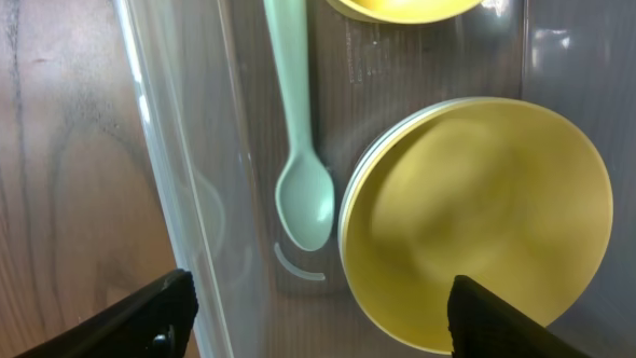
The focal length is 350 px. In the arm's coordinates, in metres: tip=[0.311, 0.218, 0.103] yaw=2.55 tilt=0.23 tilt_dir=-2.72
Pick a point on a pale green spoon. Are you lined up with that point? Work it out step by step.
Pale green spoon: at (304, 191)
Where the gripper would land: (294, 192)
Gap right in the image ≈ 0.006 m
Gap up in the image ≈ 0.000 m
Image right, in the arm's axes = (cos(yaw), sin(yaw)) = (cos(2.55), sin(2.55)) = (-0.830, 0.558)
Image up, in the arm's axes = (-sin(yaw), cos(yaw)) = (-0.558, -0.830)
Move = gap right · image right + gap up · image up = 0.006 · (-0.830, 0.558) + 0.000 · (-0.558, -0.830) = (-0.005, 0.003) m
Goal = tip + move = (0.311, 0.218) + (-0.005, 0.003) = (0.306, 0.221) m
Distance to move = √((-0.005)² + 0.003²) = 0.006 m
Lined up (within 0.02 m)? 0.006 < 0.02, so yes
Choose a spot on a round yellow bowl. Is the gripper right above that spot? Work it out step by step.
Round yellow bowl: at (388, 1)
Where the gripper would land: (294, 192)
Gap right in the image ≈ 0.049 m
Gap up in the image ≈ 0.101 m
Image right, in the arm's axes = (cos(yaw), sin(yaw)) = (cos(2.55), sin(2.55)) = (-0.830, 0.558)
Image up, in the arm's axes = (-sin(yaw), cos(yaw)) = (-0.558, -0.830)
Move = gap right · image right + gap up · image up = 0.049 · (-0.830, 0.558) + 0.101 · (-0.558, -0.830) = (-0.097, -0.056) m
Goal = tip + move = (0.311, 0.218) + (-0.097, -0.056) = (0.214, 0.162) m
Distance to move = √((-0.097)² + (-0.056)²) = 0.112 m
Lined up (within 0.02 m)? 0.112 ≥ 0.02, so no
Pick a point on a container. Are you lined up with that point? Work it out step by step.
Container: at (555, 43)
Where the gripper would land: (294, 192)
Gap right in the image ≈ 0.147 m
Gap up in the image ≈ 0.082 m
Image right, in the arm's axes = (cos(yaw), sin(yaw)) = (cos(2.55), sin(2.55)) = (-0.830, 0.558)
Image up, in the arm's axes = (-sin(yaw), cos(yaw)) = (-0.558, -0.830)
Move = gap right · image right + gap up · image up = 0.147 · (-0.830, 0.558) + 0.082 · (-0.558, -0.830) = (-0.168, 0.014) m
Goal = tip + move = (0.311, 0.218) + (-0.168, 0.014) = (0.143, 0.232) m
Distance to move = √((-0.168)² + 0.014²) = 0.169 m
Lined up (within 0.02 m)? 0.169 ≥ 0.02, so no
